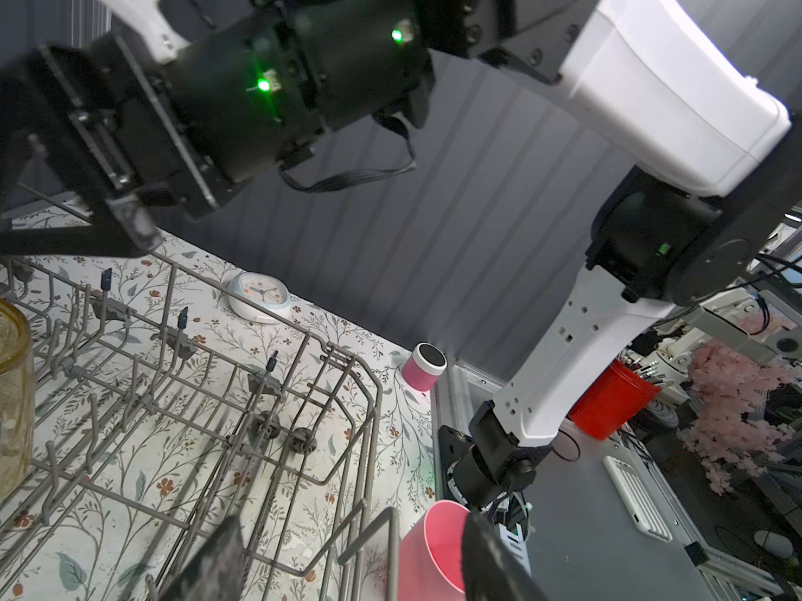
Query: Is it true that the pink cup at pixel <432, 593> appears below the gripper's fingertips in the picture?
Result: yes
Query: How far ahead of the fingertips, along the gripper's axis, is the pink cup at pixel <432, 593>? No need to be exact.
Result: 128mm
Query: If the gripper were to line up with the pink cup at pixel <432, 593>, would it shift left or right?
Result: right
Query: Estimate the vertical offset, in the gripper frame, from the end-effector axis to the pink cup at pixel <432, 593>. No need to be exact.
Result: down: 255mm
